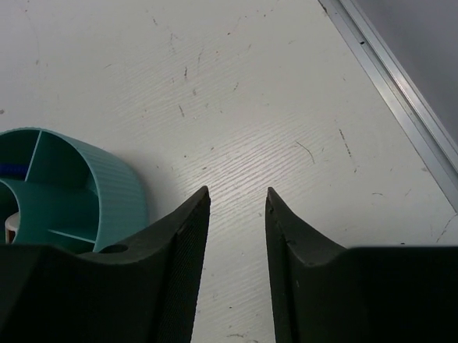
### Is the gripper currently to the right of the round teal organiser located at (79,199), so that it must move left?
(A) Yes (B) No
(A) Yes

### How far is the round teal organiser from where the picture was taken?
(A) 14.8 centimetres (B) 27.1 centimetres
(B) 27.1 centimetres

